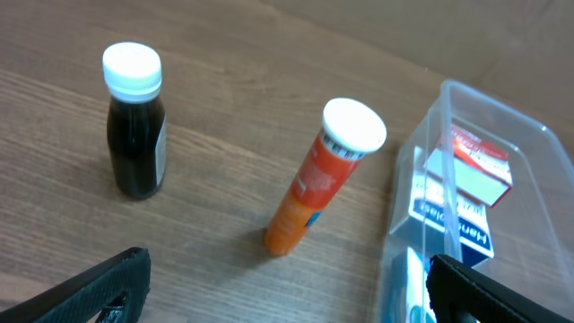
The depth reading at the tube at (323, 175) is six inches.
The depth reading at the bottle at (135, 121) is seven inches.
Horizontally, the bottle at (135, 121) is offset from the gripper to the left.
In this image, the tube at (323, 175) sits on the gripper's right.
